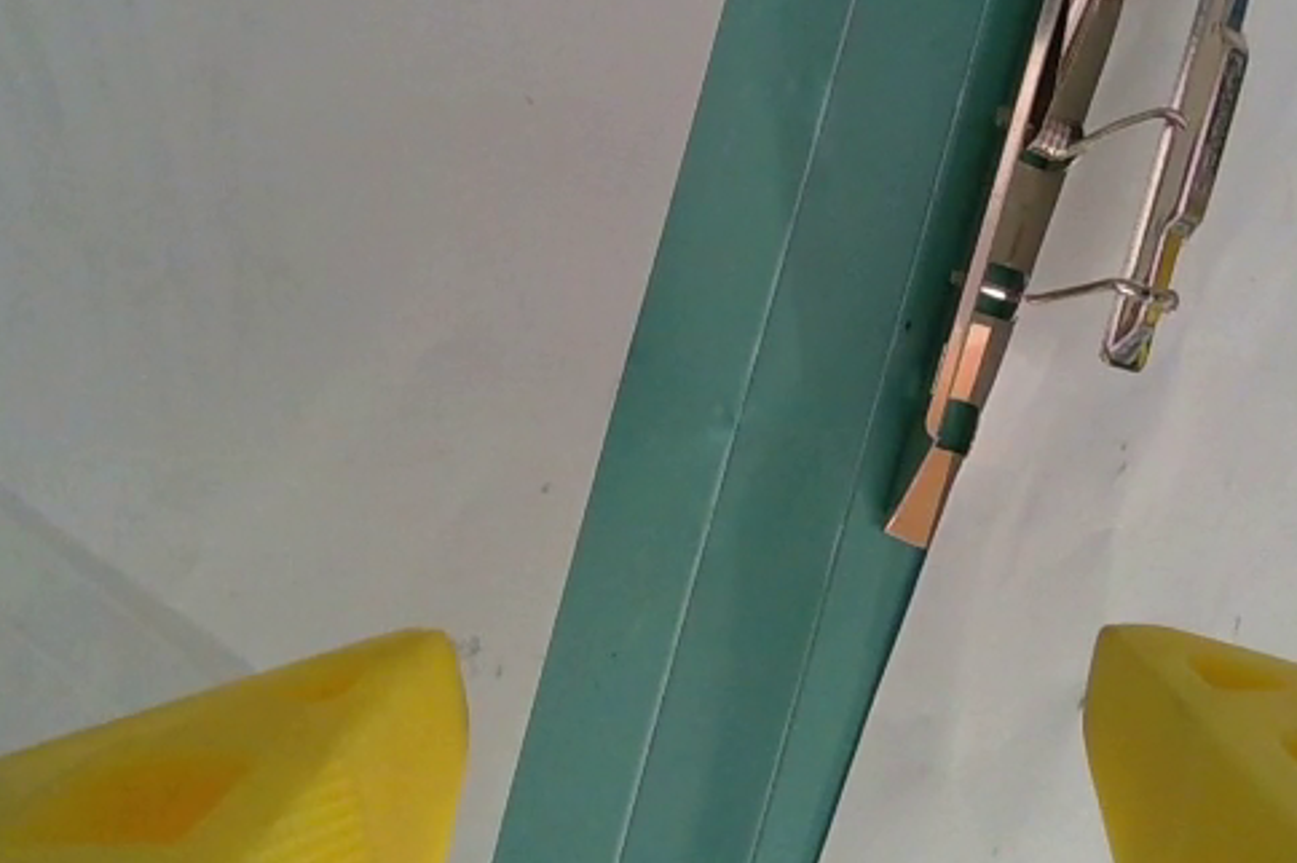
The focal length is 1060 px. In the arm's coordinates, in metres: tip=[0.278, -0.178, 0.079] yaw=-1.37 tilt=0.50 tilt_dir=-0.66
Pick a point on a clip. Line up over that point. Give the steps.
Clip: pixel (1025, 196)
Going straight down, the gripper lands at: (608, 485)
Error right in the image ≈ 0.062 m
Error up in the image ≈ 0.039 m
Image right, in the arm's axes = (cos(yaw), sin(yaw)) = (cos(-1.37), sin(-1.37)) = (0.199, -0.980)
Image up, in the arm's axes = (-sin(yaw), cos(yaw)) = (0.980, 0.199)
Move = error right × image right + error up × image up = 0.062 × (0.199, -0.980) + 0.039 × (0.980, 0.199) = (0.051, -0.053) m
Target = tip + move = (0.278, -0.178) + (0.051, -0.053) = (0.329, -0.231) m
Length of the move = √(0.051² + (-0.053)²) = 0.074 m
Already lined up (within 0.02 m)? 0.074 ≥ 0.02, so no
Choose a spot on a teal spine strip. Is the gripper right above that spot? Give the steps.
Teal spine strip: pixel (781, 314)
Going straight down, the gripper lands at: (608, 485)
Error right in the image ≈ 0.026 m
Error up in the image ≈ 0.023 m
Image right, in the arm's axes = (cos(yaw), sin(yaw)) = (cos(-1.37), sin(-1.37)) = (0.199, -0.980)
Image up, in the arm's axes = (-sin(yaw), cos(yaw)) = (0.980, 0.199)
Move = error right × image right + error up × image up = 0.026 × (0.199, -0.980) + 0.023 × (0.980, 0.199) = (0.028, -0.021) m
Target = tip + move = (0.278, -0.178) + (0.028, -0.021) = (0.306, -0.199) m
Length of the move = √(0.028² + (-0.021)²) = 0.035 m
Lined up (within 0.02 m)? 0.035 ≥ 0.02, so no
